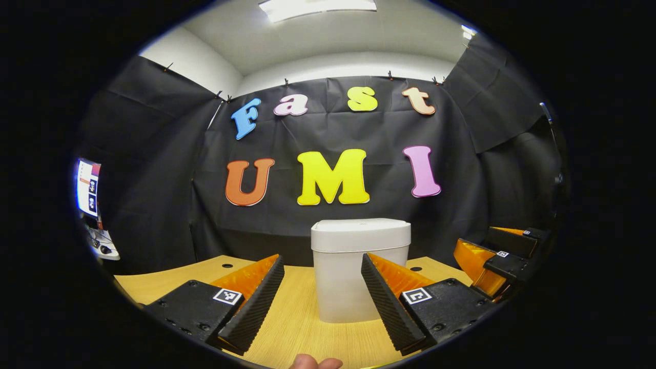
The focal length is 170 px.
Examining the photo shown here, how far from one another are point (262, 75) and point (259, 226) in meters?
1.845

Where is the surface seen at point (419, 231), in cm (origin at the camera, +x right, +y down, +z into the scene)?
(44.5, 23.6, 65.9)

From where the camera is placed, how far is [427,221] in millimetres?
658

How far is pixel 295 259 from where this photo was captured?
67.0 centimetres

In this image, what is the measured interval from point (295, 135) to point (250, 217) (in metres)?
0.530

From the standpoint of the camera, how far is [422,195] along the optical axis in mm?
664

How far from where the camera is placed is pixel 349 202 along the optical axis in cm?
71.5

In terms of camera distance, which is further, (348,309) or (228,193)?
(228,193)

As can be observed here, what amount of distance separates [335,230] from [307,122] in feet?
2.436

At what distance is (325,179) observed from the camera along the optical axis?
0.749m

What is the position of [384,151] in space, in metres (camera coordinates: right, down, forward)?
(0.280, -0.194, 0.737)

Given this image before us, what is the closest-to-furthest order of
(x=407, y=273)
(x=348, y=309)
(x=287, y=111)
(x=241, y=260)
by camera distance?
(x=407, y=273)
(x=348, y=309)
(x=241, y=260)
(x=287, y=111)

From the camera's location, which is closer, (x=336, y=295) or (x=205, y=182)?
(x=336, y=295)

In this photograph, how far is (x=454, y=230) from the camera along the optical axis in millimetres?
617

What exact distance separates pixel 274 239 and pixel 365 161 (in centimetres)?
58.5

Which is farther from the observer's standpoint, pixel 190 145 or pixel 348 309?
pixel 190 145

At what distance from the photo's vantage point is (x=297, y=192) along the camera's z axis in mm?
751

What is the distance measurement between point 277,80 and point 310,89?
77.2cm

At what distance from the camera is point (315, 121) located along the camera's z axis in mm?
819

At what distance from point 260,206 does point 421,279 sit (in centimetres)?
76.5

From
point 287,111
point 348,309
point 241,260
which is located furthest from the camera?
point 287,111

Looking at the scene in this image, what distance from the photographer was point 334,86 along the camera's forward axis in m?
0.849

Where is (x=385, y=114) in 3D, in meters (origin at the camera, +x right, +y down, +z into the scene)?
(0.330, -0.461, 0.780)
